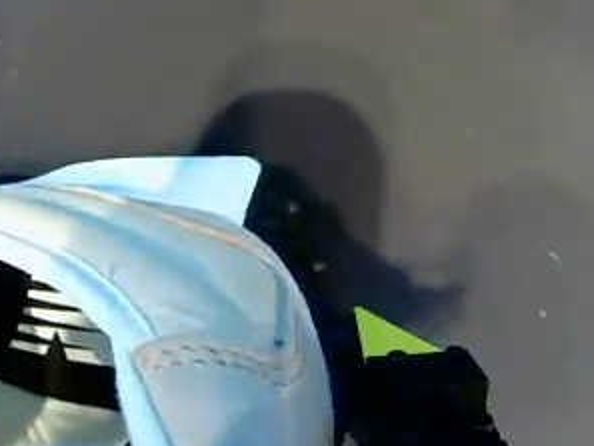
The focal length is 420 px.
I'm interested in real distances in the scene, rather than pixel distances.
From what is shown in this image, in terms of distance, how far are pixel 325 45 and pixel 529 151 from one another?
9.2 cm

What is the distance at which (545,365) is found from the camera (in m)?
0.17

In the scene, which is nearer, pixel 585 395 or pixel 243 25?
pixel 243 25

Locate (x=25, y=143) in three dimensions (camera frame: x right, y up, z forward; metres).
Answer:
(-0.118, 0.030, 0.153)

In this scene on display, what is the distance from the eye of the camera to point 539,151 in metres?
0.15

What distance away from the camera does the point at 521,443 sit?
0.18 m

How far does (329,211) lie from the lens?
15.6 cm

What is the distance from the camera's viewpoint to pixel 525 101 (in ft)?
0.48

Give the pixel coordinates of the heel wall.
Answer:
(221,355)

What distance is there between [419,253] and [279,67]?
88 mm

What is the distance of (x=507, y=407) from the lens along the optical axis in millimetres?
174

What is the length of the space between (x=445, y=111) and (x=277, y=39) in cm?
6.9

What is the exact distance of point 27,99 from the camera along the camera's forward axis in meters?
0.15

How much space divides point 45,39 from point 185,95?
73 mm

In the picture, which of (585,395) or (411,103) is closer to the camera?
(411,103)

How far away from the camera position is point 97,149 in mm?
153

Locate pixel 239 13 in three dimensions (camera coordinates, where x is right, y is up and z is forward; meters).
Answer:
(-0.022, 0.077, 0.142)
